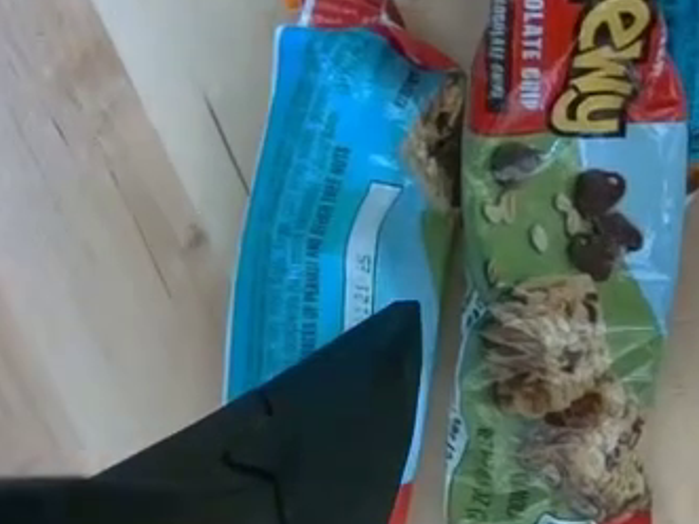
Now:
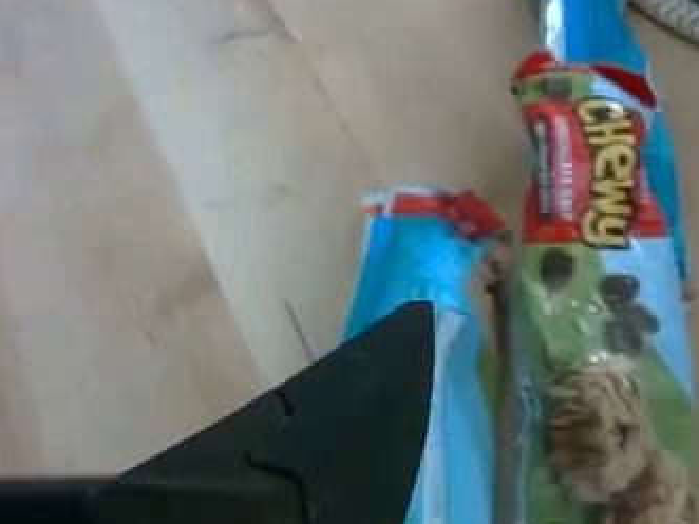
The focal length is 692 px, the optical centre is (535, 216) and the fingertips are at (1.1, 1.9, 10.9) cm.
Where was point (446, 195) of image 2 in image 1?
out of view
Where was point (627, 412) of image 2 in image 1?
[578, 341]
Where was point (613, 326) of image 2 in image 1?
[580, 238]
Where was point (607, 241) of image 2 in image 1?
[588, 129]
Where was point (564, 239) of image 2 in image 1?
[524, 132]
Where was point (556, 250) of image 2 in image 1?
[511, 143]
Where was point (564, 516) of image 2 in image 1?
[496, 423]
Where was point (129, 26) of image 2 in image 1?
out of view
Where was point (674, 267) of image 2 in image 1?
[683, 152]
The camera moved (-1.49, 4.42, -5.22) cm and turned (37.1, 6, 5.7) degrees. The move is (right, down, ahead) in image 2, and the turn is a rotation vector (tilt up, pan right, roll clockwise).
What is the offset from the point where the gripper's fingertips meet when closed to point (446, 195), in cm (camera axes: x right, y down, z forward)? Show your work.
Match in image 1: out of view, so can't triangulate
Estimated depth ≈ 15.3 cm
Right of the camera = (x − centre x) × depth ÷ focal length = (446 − 535) × 15.3 ÷ 692 = -2.0 cm
Down from the camera = (y − centre y) × depth ÷ focal length = (195 − 216) × 15.3 ÷ 692 = -0.5 cm
Offset = (right, down, depth) − fingertips = (-2.0, -0.5, 15.3) − (1.1, 1.9, 10.9) = (-3.1, -2.4, 4.4) cm
Is that point where the fingertips would close? no
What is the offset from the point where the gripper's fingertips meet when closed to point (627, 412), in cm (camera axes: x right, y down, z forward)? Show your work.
Match in image 1: (578, 341)
Lens distortion: small
Without the rotation = (578, 341) rotated by (-37.1, -6, -5.7) degrees = (553, 961)
Parallax in y = 961 − 412 = 549 px
Pixels from centre = 961 − 216 = 745 px
Depth = (focal length × move down − pixels from centre × move ahead) ÷ parallax = (692 × 4.42 − 745 × (-5.22)) ÷ 549 = (3058.64 − (-3888.9)) ÷ 549 = 6947.54 ÷ 549 = 12.7 cm
Right of the camera = (x − centre x) × depth ÷ focal length = (627 − 535) × 12.7 ÷ 692 = 1.7 cm
Down from the camera = (y − centre y) × depth ÷ focal length = (412 − 216) × 12.7 ÷ 692 = 3.6 cm
Offset = (right, down, depth) − fingertips = (1.7, 3.6, 12.7) − (1.1, 1.9, 10.9) = (0.6, 1.7, 1.8) cm
Is that point where the fingertips would close? no
